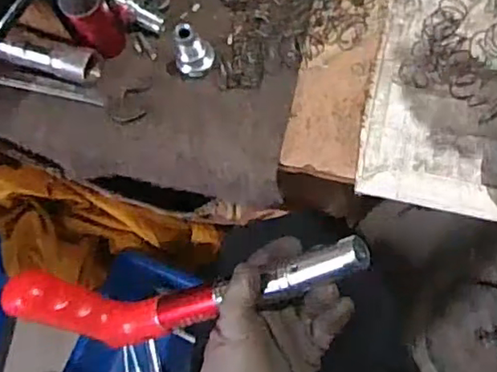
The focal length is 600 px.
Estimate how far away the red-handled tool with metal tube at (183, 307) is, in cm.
45.6
